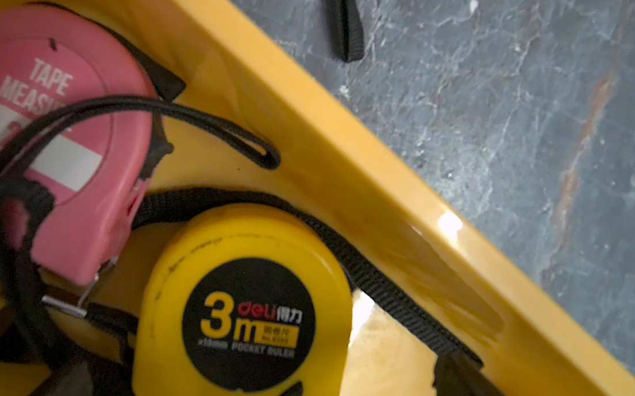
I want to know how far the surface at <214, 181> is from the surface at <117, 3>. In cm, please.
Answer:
roughly 5.4 centimeters
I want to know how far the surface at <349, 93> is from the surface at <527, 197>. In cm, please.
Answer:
roughly 7.2 centimeters
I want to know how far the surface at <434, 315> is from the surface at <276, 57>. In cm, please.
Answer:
roughly 10.6 centimeters
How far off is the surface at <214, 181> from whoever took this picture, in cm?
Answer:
roughly 11.7 centimeters
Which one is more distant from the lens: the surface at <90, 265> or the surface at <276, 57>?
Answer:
the surface at <90, 265>
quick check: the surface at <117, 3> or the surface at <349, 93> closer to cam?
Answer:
the surface at <117, 3>
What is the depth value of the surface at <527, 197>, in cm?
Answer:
roughly 14.8 centimeters
